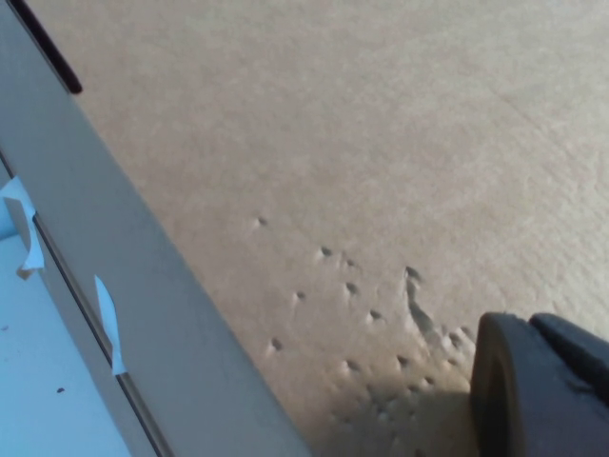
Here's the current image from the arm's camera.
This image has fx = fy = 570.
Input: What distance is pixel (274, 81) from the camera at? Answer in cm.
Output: 16.1
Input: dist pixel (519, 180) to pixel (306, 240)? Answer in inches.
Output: 2.5
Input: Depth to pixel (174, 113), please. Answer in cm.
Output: 14.7
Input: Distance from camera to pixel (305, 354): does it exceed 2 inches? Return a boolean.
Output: true
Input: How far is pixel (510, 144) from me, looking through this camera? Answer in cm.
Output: 16.3
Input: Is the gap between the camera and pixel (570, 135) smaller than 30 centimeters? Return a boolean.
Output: true
